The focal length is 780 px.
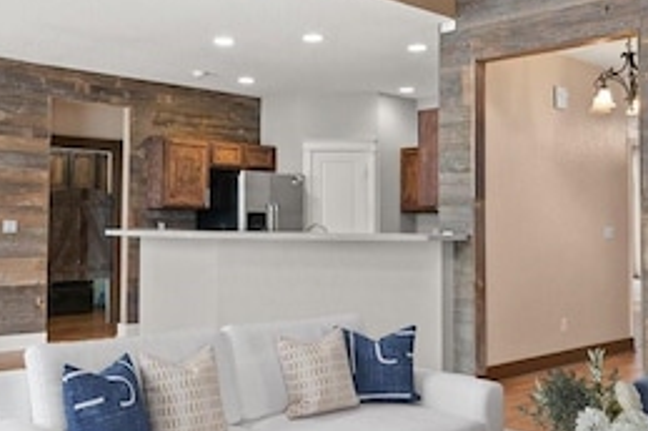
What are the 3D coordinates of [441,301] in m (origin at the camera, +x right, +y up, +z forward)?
(0.86, -0.65, 5.78)

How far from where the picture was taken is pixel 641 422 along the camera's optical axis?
6.77 ft

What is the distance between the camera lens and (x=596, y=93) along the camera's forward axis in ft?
23.9

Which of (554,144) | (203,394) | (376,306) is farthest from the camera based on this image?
(554,144)

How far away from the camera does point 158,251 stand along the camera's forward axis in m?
5.63

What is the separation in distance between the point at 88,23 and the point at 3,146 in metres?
1.89

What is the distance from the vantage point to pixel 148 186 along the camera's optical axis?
8.34 metres

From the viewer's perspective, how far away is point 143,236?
5.56 m

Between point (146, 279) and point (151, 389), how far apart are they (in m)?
3.02

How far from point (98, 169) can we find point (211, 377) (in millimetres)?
6933

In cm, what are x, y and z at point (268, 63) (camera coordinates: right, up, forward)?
(-54, 143, 743)

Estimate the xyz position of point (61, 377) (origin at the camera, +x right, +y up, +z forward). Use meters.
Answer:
(-0.92, -0.57, 2.64)

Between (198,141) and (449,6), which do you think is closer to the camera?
(449,6)

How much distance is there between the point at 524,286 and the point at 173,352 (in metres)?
4.26

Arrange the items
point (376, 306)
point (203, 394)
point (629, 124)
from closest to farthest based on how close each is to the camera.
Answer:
1. point (203, 394)
2. point (376, 306)
3. point (629, 124)

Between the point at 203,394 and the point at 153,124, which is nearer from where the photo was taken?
the point at 203,394

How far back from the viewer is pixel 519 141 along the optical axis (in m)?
6.48

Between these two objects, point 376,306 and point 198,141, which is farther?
point 198,141

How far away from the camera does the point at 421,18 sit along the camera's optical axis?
5.81 m

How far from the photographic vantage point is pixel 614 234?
7916mm

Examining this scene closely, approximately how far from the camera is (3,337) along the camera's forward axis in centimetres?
722

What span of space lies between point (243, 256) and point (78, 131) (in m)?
4.35

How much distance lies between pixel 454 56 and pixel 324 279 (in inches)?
75.9
